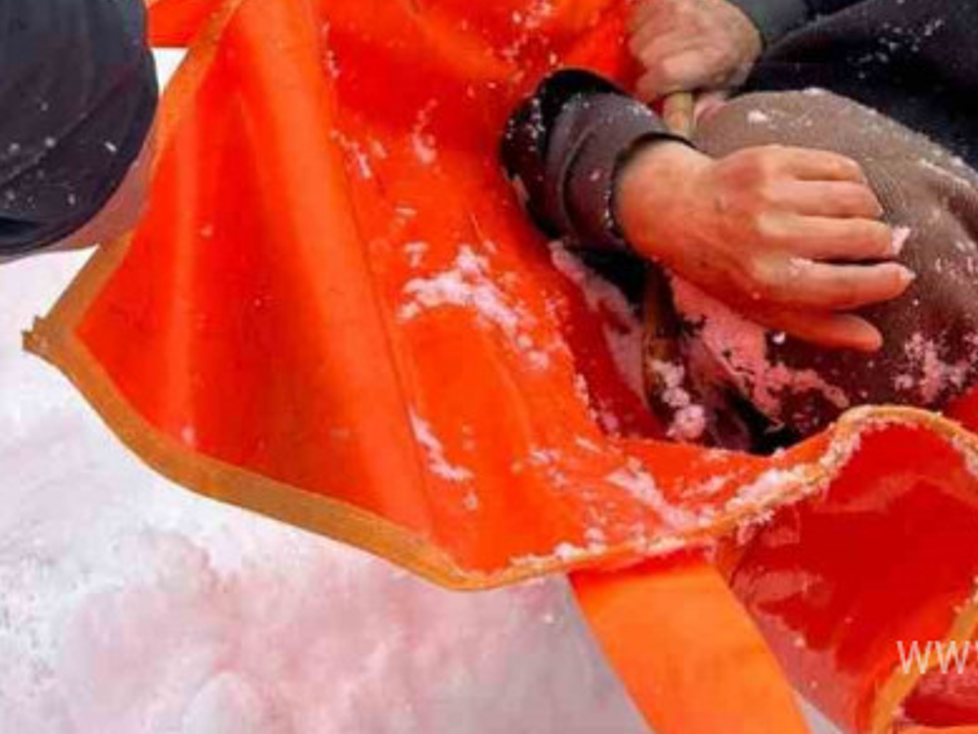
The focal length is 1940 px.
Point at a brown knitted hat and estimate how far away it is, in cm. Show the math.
Position in the image: (911, 325)
Edges: (853, 101), (891, 403)
Size in the image = √((891 - 853)² + (403 - 101)²) = 304 px
True size ≈ 20.5 cm
Depth = focal length · true size / size in the image = 1940 · 20.5 / 304 = 130.8 cm
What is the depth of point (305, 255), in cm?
121.4
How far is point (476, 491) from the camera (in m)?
1.228
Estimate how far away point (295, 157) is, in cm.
123.2
